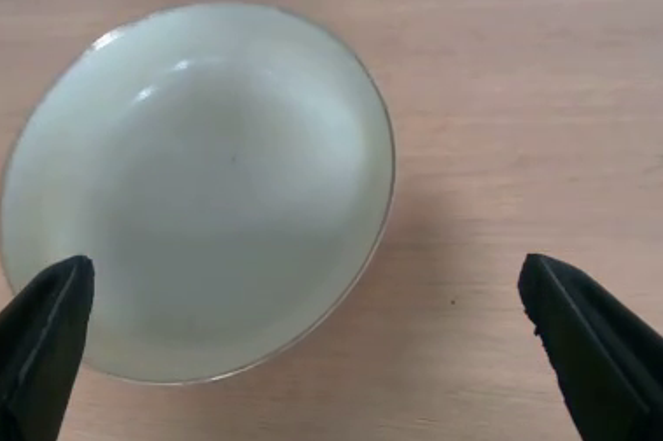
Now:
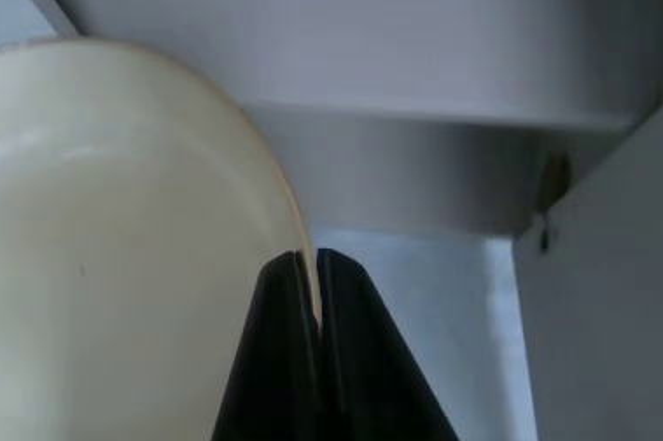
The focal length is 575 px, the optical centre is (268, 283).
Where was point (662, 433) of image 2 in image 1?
out of view
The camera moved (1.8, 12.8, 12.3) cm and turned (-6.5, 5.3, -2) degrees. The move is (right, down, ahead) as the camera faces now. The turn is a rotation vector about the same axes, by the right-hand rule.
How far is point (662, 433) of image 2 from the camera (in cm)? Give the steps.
In image 1: out of view, so can't triangulate
Depth ≈ 39.1 cm
